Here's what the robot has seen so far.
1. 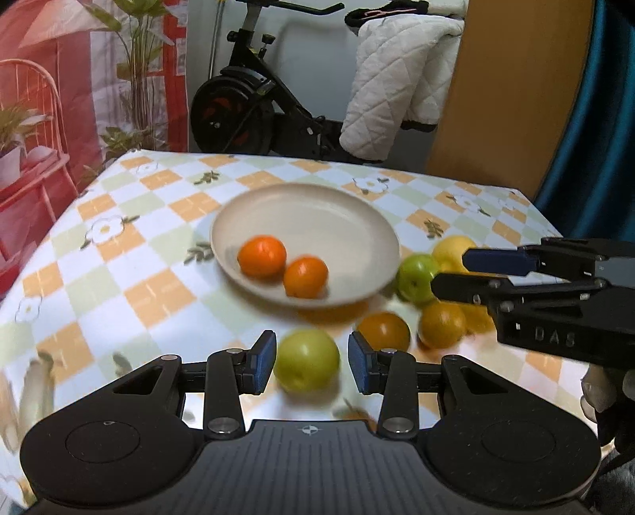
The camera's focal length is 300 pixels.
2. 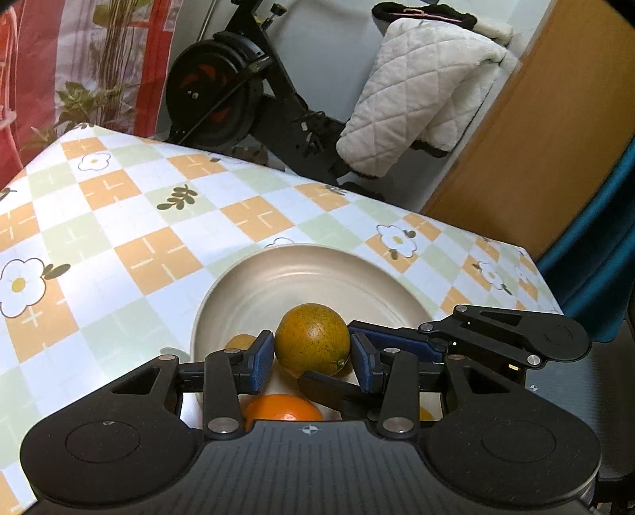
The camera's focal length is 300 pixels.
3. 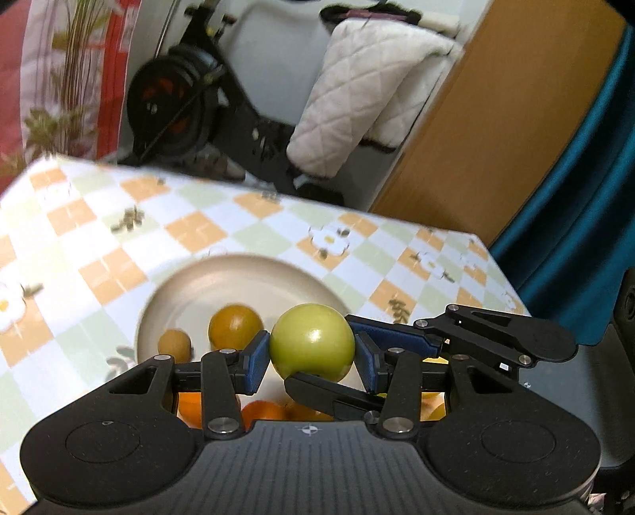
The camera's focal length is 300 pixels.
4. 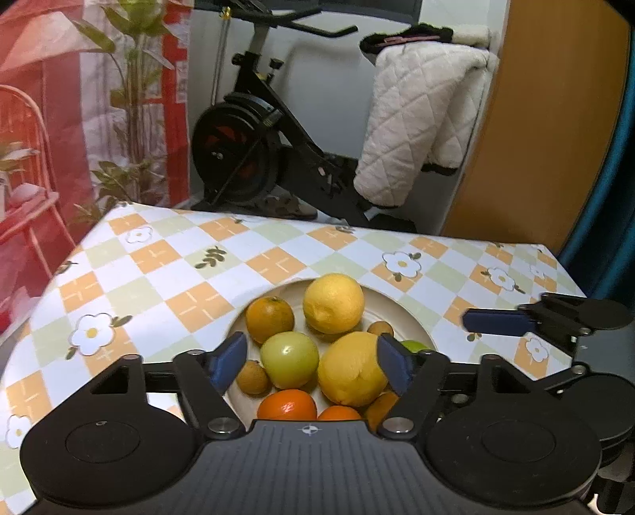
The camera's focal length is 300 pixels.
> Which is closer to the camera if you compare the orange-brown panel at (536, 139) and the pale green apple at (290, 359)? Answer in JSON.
{"estimate": "pale green apple"}
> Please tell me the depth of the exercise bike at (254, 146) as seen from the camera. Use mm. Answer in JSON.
{"estimate_mm": 1075}
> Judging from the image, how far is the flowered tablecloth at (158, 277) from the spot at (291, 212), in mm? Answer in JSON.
{"estimate_mm": 1078}
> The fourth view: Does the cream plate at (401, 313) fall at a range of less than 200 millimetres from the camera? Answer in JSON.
{"estimate": false}
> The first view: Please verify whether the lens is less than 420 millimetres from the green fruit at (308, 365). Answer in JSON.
{"estimate": true}
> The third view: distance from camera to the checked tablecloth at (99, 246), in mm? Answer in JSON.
{"estimate_mm": 249}
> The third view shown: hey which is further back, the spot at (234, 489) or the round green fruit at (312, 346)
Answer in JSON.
{"estimate": "round green fruit at (312, 346)"}
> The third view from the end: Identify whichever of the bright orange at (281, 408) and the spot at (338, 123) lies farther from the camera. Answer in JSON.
{"estimate": "spot at (338, 123)"}
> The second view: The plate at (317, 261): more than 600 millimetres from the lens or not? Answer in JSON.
{"estimate": false}
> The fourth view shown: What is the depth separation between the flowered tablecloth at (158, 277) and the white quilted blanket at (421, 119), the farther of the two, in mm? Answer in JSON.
{"estimate_mm": 321}
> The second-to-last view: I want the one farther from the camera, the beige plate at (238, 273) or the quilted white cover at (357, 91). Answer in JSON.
{"estimate": "quilted white cover"}
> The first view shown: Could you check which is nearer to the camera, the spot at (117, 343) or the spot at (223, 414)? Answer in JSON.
{"estimate": "spot at (223, 414)"}
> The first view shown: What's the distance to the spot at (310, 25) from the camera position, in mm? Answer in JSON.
{"estimate_mm": 1011}
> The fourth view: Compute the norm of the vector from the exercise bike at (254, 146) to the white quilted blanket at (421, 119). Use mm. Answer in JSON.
{"estimate_mm": 668}
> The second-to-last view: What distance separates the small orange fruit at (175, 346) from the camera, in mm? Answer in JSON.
{"estimate_mm": 193}
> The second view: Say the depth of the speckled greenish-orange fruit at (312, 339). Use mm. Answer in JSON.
{"estimate_mm": 142}
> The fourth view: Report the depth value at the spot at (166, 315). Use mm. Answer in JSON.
{"estimate_mm": 279}
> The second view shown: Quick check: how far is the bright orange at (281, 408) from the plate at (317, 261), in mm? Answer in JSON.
{"estimate_mm": 134}
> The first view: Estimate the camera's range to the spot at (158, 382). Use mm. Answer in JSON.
{"estimate_mm": 76}
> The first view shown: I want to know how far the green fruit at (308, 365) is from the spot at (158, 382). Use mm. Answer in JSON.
{"estimate_mm": 116}
